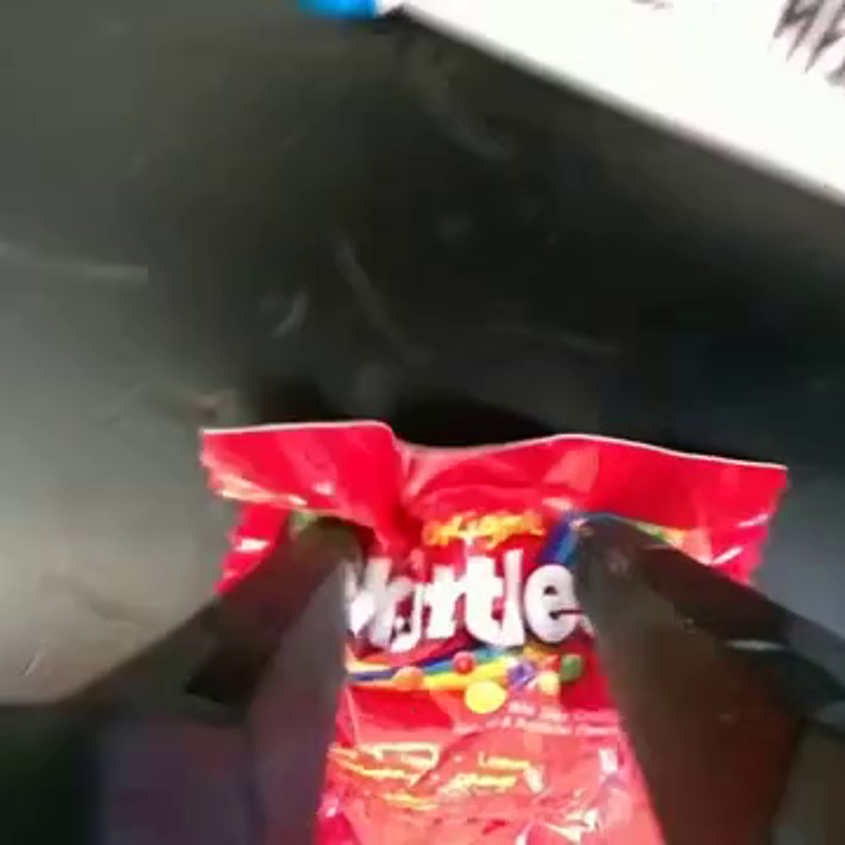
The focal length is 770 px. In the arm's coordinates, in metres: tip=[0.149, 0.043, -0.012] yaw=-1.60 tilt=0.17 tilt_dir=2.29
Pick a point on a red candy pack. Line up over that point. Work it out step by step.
Red candy pack: at (482, 670)
Where the gripper would land: (481, 548)
Gap right in the image ≈ 0.000 m
Gap up in the image ≈ -0.009 m
Image right, in the arm's axes = (cos(yaw), sin(yaw)) = (cos(-1.60), sin(-1.60)) = (-0.029, -1.000)
Image up, in the arm's axes = (-sin(yaw), cos(yaw)) = (1.000, -0.029)
Move = gap right · image right + gap up · image up = 0.000 · (-0.029, -1.000) + (-0.009) · (1.000, -0.029) = (-0.009, 0.000) m
New position = tip + move = (0.149, 0.043) + (-0.009, 0.000) = (0.140, 0.043) m
Length of the move = √((-0.009)² + 0.000²) = 0.009 m
Lined up before the move (within 0.02 m)? 0.009 < 0.02, so yes
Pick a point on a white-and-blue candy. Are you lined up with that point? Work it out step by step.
White-and-blue candy: at (787, 97)
Where the gripper would land: (481, 548)
Gap right in the image ≈ 0.026 m
Gap up in the image ≈ 0.061 m
Image right, in the arm's axes = (cos(yaw), sin(yaw)) = (cos(-1.60), sin(-1.60)) = (-0.029, -1.000)
Image up, in the arm's axes = (-sin(yaw), cos(yaw)) = (1.000, -0.029)
Move = gap right · image right + gap up · image up = 0.026 · (-0.029, -1.000) + 0.061 · (1.000, -0.029) = (0.060, -0.028) m
New position = tip + move = (0.149, 0.043) + (0.060, -0.028) = (0.209, 0.015) m
Length of the move = √(0.060² + (-0.028)²) = 0.066 m
Lined up (within 0.02 m)? 0.066 ≥ 0.02, so no
